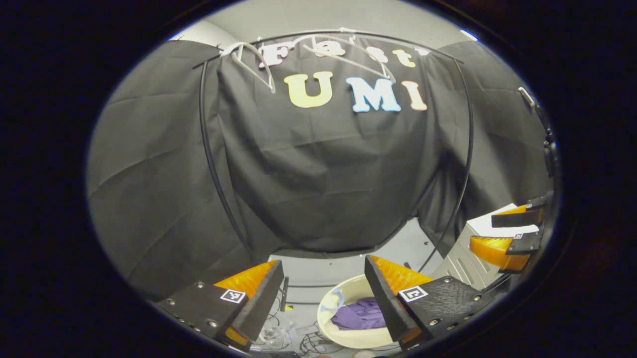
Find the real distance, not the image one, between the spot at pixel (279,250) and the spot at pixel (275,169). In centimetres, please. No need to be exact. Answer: 78 centimetres.
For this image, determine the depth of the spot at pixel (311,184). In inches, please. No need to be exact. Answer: 40 inches.
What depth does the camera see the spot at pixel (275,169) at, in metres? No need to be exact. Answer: 1.01 metres.
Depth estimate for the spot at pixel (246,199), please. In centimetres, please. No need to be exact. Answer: 107 centimetres.
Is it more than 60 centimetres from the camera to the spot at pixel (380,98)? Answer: Yes.
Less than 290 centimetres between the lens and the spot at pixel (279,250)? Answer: Yes.
